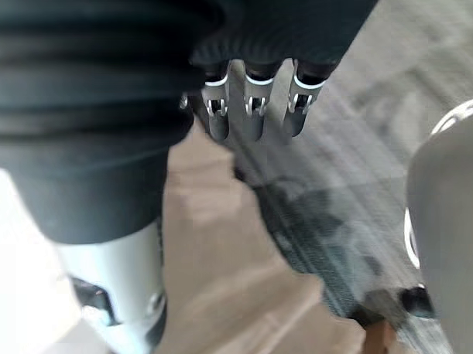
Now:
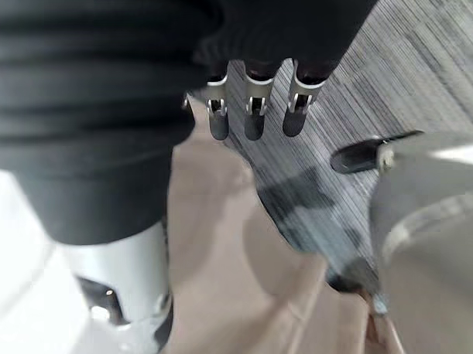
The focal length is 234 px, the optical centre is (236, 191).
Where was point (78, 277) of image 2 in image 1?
on the gripper
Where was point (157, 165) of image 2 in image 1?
on the gripper
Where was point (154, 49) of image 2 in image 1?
on the gripper
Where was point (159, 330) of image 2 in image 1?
on the gripper
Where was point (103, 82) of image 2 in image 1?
on the gripper
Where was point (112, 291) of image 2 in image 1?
on the gripper
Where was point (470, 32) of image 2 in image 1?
out of view
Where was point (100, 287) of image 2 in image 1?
on the gripper
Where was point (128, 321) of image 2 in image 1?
on the gripper
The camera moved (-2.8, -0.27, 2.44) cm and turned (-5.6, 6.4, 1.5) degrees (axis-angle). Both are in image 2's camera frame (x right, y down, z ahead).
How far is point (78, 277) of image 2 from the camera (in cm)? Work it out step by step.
In image 1: it moves with the camera, so can't triangulate
Depth by eye ≈ 6.7 cm
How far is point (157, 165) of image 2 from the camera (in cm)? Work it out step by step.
In image 1: it moves with the camera, so can't triangulate
Depth by eye ≈ 6.2 cm
